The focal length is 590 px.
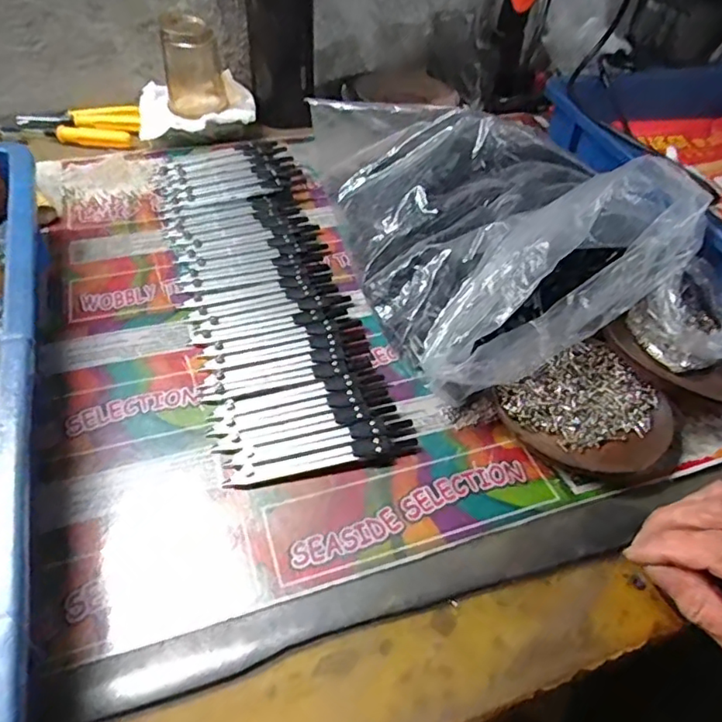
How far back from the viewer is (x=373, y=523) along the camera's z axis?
0.334 meters

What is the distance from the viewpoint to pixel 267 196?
531 mm

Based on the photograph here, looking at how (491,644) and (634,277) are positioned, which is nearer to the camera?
(491,644)

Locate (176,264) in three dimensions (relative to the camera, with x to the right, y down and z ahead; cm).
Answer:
(-14.8, -7.8, 47.3)

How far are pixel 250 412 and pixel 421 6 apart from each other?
54.2 centimetres

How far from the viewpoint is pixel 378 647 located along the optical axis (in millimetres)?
291

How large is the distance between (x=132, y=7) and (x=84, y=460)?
1.480ft

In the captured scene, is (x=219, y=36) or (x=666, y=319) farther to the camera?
(x=219, y=36)

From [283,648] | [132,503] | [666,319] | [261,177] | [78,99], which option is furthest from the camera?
[78,99]

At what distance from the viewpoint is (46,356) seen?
1.308ft

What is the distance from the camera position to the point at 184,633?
0.948 ft

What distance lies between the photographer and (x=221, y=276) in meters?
0.463

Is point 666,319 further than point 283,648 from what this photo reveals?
Yes

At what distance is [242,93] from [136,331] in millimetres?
335

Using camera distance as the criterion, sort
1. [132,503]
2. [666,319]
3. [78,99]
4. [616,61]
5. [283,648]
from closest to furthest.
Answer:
[283,648]
[132,503]
[666,319]
[78,99]
[616,61]

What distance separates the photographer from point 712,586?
0.279 meters

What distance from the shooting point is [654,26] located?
0.712m

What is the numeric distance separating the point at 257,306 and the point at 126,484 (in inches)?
6.25

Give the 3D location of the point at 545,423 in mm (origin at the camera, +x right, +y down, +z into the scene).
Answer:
(118, 39, 373)

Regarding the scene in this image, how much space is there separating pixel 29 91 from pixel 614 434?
2.016 feet

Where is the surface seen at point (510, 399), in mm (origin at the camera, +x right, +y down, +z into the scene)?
(97, 24, 377)

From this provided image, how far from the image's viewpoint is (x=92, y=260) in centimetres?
47.1

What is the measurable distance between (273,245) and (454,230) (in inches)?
5.94
